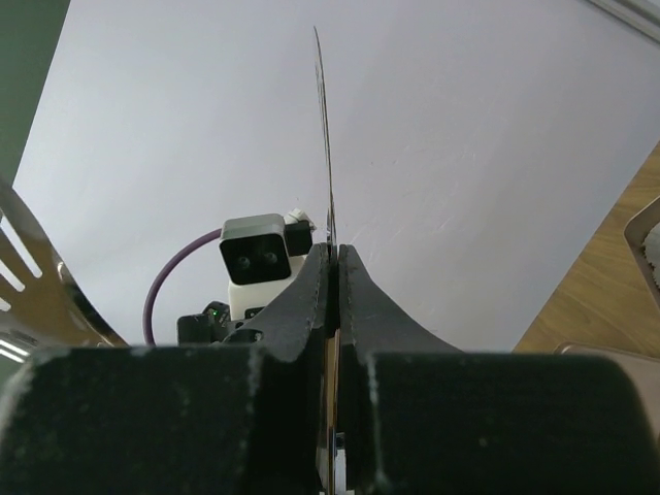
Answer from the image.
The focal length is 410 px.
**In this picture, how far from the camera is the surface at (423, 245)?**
About 70.8 centimetres.

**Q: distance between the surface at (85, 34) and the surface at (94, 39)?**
Best guess: 1.8 centimetres.

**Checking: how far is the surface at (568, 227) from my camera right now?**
It's about 70.0 centimetres away.

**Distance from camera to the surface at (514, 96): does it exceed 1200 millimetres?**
Nope.

